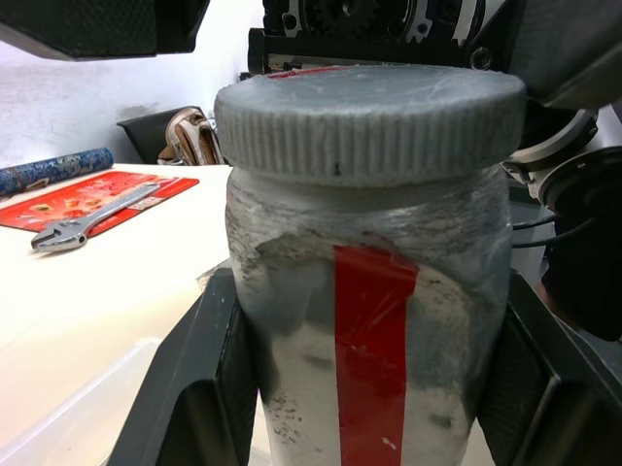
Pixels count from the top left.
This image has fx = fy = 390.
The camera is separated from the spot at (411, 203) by 2 in.
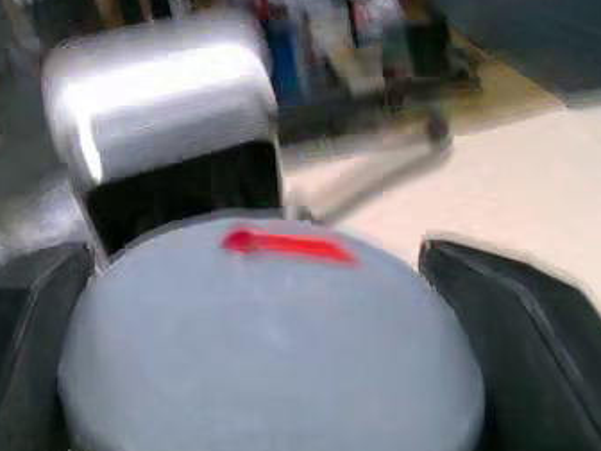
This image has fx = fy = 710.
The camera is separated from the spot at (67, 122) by 5 in.
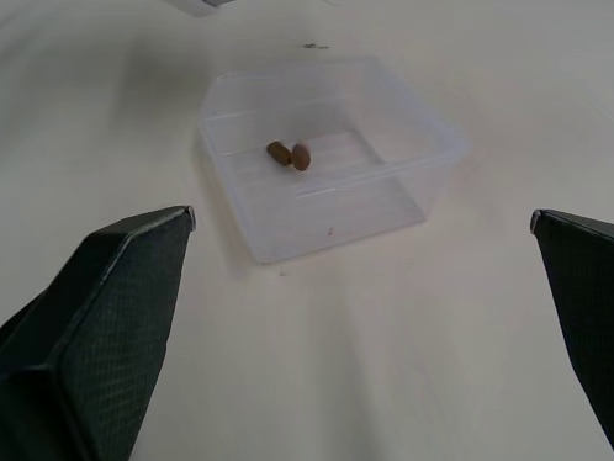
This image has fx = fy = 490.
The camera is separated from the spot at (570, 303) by 3 in.
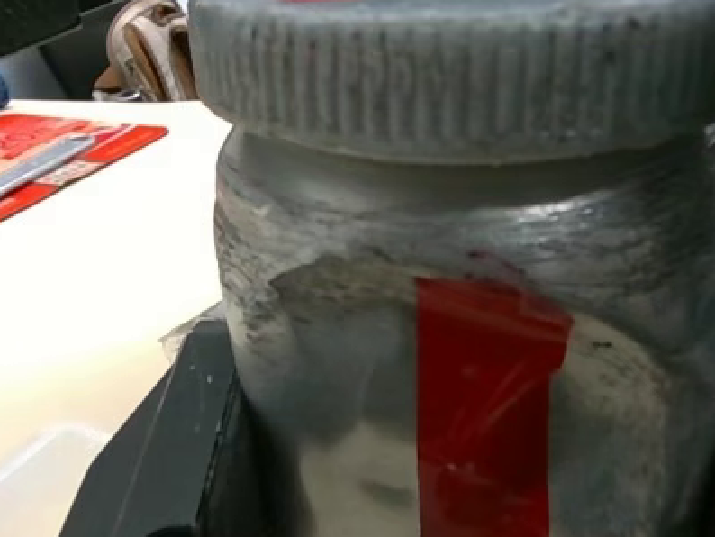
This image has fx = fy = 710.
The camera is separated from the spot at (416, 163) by 2 in.
